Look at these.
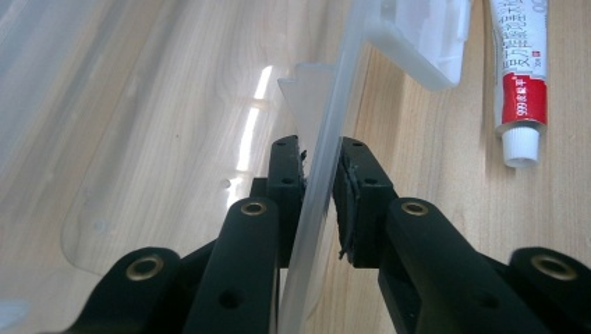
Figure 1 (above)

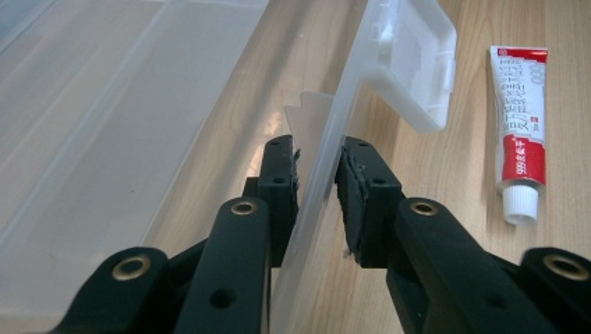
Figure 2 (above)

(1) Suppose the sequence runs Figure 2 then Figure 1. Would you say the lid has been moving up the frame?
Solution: yes
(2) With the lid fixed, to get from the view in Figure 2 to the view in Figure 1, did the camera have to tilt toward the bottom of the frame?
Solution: yes
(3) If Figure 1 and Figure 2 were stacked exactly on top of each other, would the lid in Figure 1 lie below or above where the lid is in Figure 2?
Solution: above
